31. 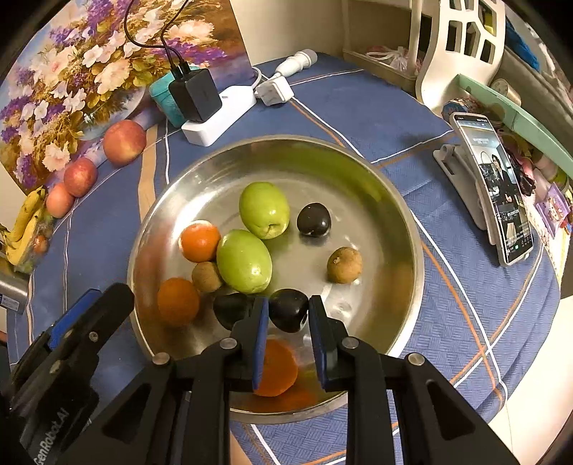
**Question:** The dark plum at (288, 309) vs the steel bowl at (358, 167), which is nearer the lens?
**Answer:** The dark plum is nearer.

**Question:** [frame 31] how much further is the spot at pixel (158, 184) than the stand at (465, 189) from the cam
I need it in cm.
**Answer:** Roughly 5.5 cm farther from the camera.

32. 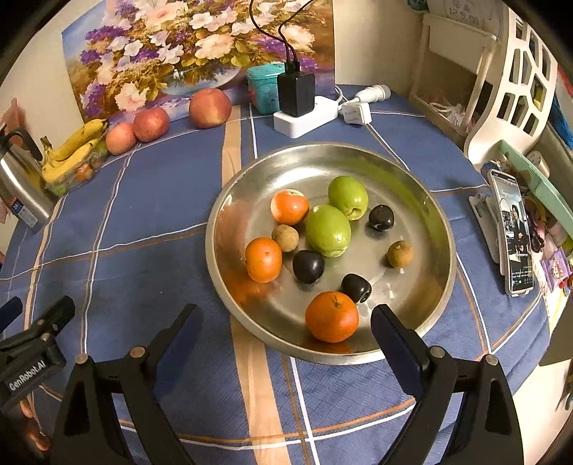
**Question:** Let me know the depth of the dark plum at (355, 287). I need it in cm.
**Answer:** The camera is 16.5 cm from the dark plum at (355, 287).

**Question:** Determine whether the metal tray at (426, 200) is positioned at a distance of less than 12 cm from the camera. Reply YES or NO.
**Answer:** NO

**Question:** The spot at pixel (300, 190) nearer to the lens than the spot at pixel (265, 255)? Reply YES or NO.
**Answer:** NO

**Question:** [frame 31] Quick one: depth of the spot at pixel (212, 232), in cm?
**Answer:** I'd say 16.6 cm.

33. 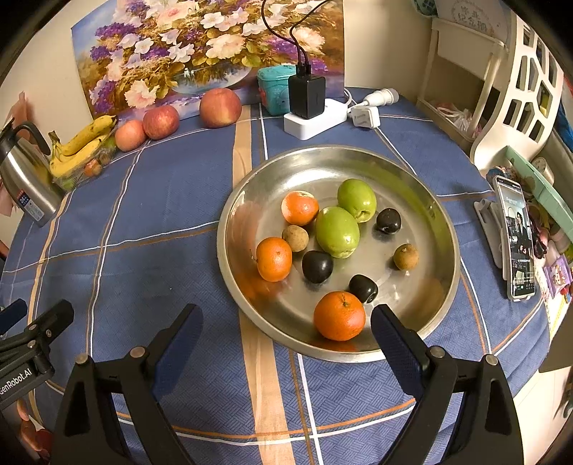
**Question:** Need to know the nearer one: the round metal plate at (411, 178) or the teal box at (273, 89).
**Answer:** the round metal plate

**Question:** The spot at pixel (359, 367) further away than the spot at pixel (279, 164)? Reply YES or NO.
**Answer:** NO

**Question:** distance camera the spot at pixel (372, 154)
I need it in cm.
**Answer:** I'd estimate 23.6 cm.

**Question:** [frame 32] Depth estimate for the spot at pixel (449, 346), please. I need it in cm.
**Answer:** I'd estimate 14.7 cm.

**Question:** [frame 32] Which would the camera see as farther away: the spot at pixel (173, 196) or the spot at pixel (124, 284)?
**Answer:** That's the spot at pixel (173, 196).

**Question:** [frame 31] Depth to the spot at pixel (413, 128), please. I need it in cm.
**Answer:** 22.2 cm, roughly.

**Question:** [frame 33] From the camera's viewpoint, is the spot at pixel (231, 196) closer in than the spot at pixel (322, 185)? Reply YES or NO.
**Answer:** YES

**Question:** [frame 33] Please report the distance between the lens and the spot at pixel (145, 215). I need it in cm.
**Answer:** Looks like 24.6 cm.

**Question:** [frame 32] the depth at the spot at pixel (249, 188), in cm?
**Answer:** Close to 22.5 cm.

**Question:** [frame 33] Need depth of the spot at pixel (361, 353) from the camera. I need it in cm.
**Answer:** Looks like 13.2 cm.

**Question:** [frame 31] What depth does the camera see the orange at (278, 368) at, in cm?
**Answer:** Its depth is about 11.5 cm.

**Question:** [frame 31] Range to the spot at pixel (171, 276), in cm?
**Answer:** 18.0 cm, roughly.

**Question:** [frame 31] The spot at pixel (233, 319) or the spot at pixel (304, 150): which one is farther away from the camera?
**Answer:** The spot at pixel (304, 150), it's more distant.

